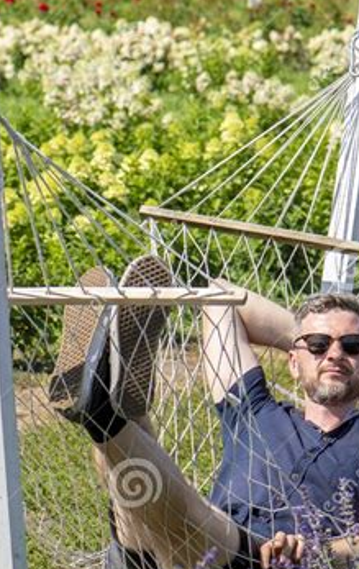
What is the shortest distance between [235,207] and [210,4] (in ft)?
51.8

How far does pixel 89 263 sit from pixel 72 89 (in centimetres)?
506

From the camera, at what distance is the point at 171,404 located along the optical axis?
8.78 m

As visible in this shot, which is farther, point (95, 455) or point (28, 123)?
point (28, 123)

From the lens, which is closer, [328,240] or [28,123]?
[328,240]

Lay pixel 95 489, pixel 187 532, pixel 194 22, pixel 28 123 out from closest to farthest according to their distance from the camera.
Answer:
pixel 187 532 < pixel 95 489 < pixel 28 123 < pixel 194 22

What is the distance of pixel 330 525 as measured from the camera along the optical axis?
21.5ft

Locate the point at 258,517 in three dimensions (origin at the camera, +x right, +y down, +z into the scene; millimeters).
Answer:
(140, 415, 6509)

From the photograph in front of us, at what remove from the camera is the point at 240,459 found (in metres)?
6.70

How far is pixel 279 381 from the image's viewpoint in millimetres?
10836

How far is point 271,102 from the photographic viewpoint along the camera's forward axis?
17.2m

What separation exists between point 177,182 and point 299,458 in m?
6.86

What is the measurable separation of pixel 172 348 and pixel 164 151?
716cm

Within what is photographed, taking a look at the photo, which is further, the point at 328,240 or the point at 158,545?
the point at 328,240

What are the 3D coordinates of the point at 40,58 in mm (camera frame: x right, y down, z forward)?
(-770, -1250, 20250)

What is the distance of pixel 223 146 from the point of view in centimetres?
1408

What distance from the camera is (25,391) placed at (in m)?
10.4

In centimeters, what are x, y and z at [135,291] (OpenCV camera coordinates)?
(-6, 1, 533)

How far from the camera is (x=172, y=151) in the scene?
13.8 meters

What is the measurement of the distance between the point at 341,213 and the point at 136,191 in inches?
203

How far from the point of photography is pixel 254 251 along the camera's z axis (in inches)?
503

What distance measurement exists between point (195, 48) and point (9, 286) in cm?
1598

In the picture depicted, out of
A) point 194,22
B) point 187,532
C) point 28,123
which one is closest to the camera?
point 187,532
